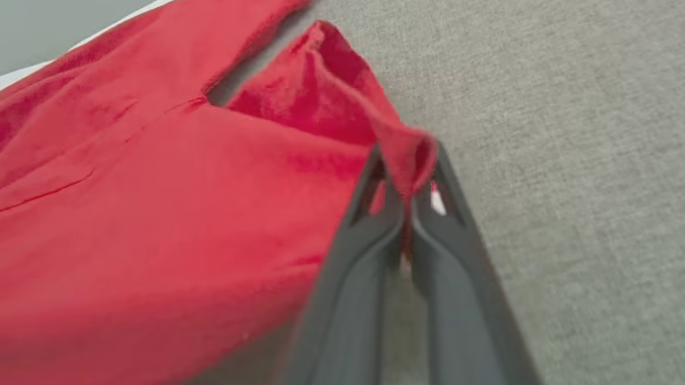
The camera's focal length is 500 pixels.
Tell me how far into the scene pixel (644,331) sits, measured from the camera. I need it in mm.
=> approximately 116 mm
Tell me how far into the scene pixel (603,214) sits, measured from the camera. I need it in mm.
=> approximately 137 mm
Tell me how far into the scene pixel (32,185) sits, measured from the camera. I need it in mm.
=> approximately 234 mm
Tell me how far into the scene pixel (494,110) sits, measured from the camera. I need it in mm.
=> approximately 177 mm
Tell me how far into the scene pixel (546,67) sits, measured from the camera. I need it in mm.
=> approximately 179 mm
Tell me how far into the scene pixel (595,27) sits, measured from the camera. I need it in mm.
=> approximately 182 mm
